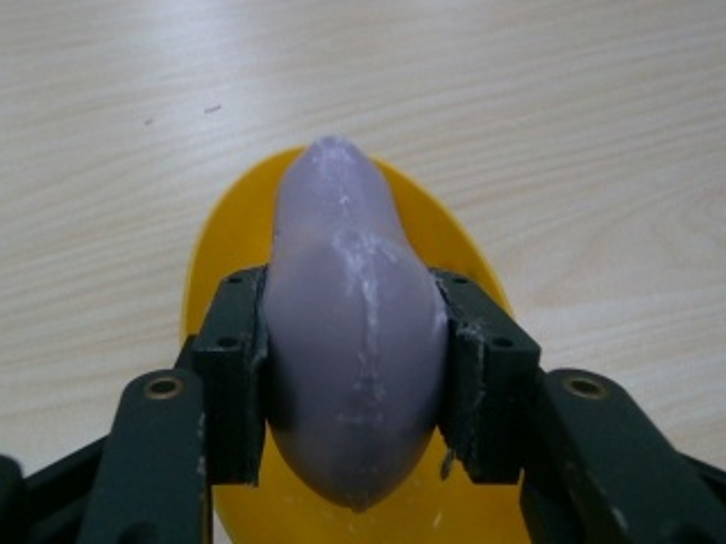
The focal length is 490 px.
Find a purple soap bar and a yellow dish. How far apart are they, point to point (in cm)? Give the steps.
Purple soap bar: at (352, 298), depth ≈ 7.4 cm
Yellow dish: at (436, 511), depth ≈ 13.1 cm
Difference across the image ≈ 6.6 cm
Depth difference = 13.1 - 7.4 = 5.7 cm
Distance = sqrt(difference across the image^2 + depth difference^2) = sqrt(6.6^2 + 5.7^2) = 8.7 cm
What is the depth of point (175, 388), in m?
0.071
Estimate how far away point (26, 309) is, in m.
0.187
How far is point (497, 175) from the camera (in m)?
0.219
